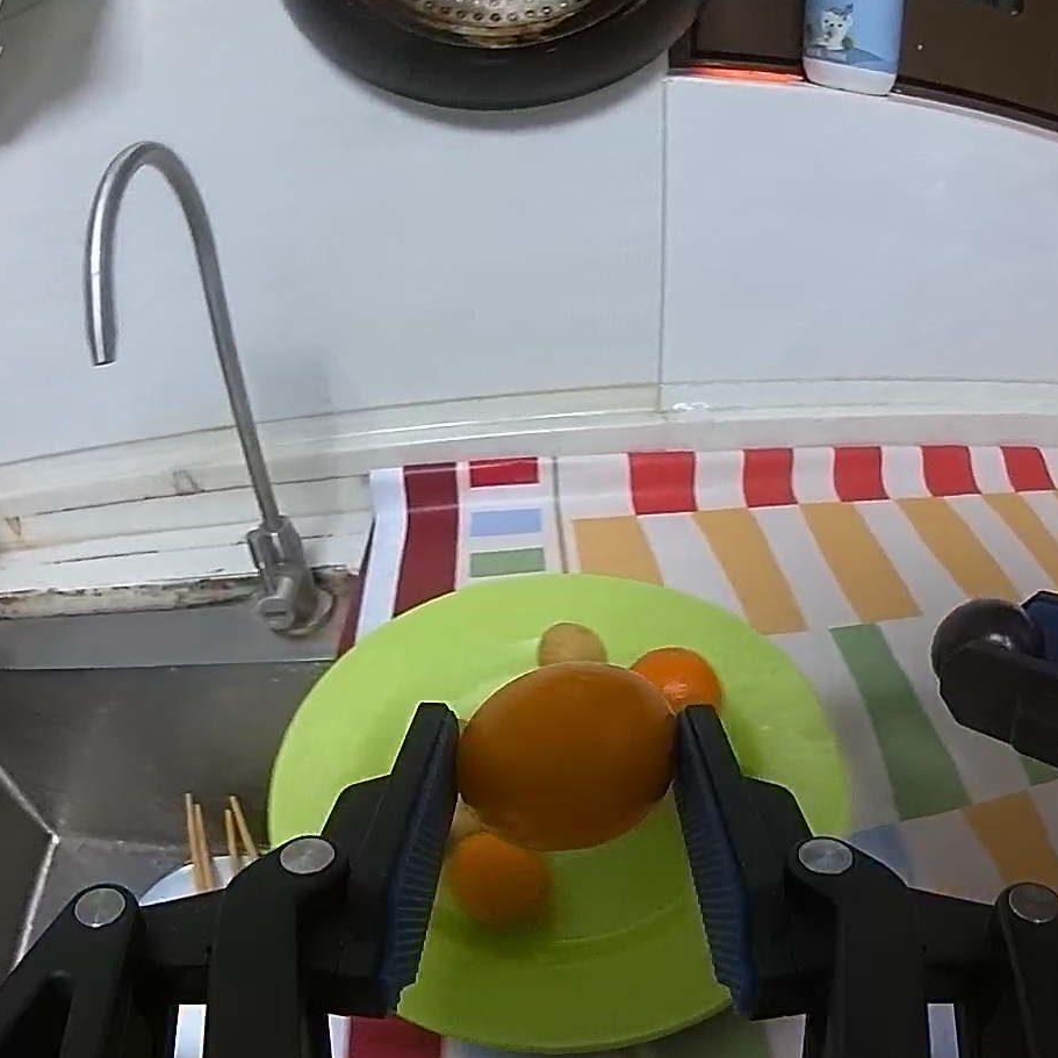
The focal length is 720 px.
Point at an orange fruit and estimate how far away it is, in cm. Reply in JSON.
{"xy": [562, 761], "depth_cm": 10.1}
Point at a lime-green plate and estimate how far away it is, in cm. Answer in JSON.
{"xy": [614, 965], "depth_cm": 20.2}
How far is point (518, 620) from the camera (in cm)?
33.0
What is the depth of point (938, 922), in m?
0.067
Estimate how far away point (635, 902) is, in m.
0.226
